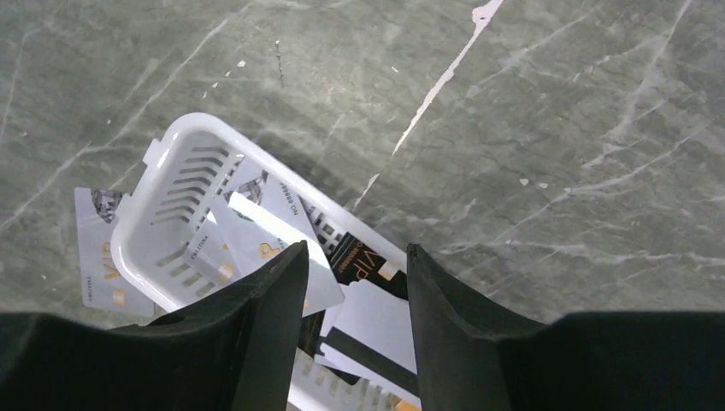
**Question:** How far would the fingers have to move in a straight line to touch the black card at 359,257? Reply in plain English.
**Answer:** Around 0.064m to the black card at 359,257.

